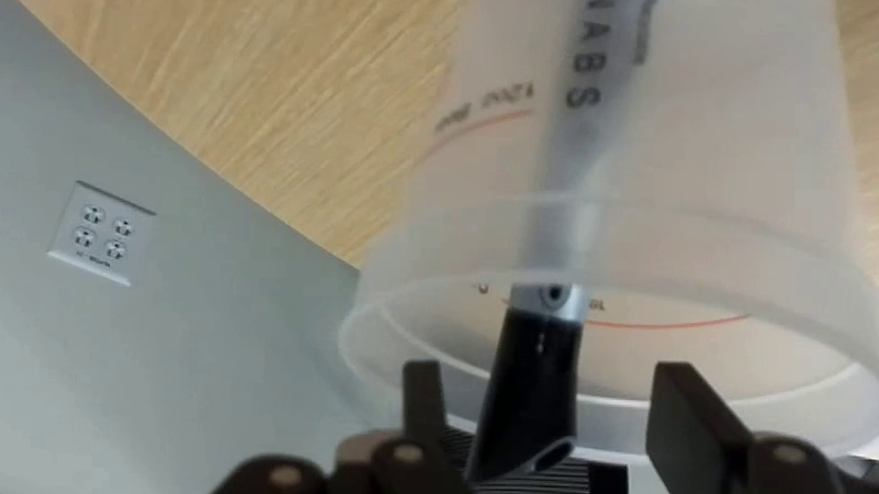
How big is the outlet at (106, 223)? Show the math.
True size ≈ 11.8 cm
Edge pixels: (89, 270), (117, 198)
Apparent size = √((117 - 89)² + (270 - 198)²) = 77 px
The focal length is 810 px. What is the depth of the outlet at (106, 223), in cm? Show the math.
Depth = focal length · true size / apparent size = 810 · 11.8 / 77 = 124.1 cm
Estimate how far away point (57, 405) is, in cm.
109.8
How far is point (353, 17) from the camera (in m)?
0.227
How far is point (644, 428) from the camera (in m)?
0.177
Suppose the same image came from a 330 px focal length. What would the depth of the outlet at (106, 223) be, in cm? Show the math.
Depth = focal length · true size / apparent size = 330 · 11.8 / 77 = 50.6 cm
